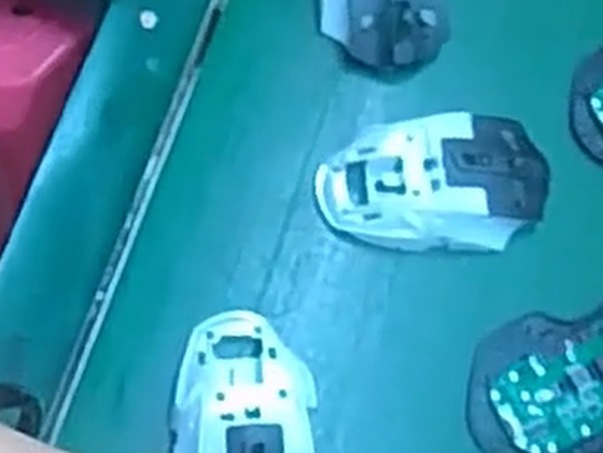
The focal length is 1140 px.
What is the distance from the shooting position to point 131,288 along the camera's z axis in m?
0.559

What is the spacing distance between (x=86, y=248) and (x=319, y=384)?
0.133 m

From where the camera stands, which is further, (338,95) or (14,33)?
(14,33)

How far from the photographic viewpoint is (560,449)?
1.819 ft

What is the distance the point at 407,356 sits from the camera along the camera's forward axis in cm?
56.5

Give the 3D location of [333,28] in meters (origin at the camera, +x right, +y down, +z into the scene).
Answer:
(0.017, -0.105, 0.598)

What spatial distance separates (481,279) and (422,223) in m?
0.048

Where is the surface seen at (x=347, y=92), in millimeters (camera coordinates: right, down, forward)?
(24, -71, 603)

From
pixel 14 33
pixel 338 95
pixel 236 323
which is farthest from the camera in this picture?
pixel 14 33

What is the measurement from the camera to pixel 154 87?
58.8 centimetres

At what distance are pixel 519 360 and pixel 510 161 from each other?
0.327 ft

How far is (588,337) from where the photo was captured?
571 millimetres

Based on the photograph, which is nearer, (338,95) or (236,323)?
(236,323)

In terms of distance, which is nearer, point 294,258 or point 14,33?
point 294,258

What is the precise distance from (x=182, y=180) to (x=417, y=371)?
15.2cm

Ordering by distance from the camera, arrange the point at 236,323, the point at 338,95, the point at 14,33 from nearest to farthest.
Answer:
the point at 236,323 < the point at 338,95 < the point at 14,33

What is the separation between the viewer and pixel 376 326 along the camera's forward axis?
1.871 ft

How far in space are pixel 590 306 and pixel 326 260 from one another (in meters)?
0.134

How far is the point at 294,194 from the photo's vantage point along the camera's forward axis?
58.1 cm

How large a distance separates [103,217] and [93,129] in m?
0.048

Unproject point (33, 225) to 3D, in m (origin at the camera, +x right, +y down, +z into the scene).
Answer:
(-0.133, -0.001, 0.561)

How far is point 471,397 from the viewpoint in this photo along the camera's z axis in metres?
0.560

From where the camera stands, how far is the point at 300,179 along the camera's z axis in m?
0.584
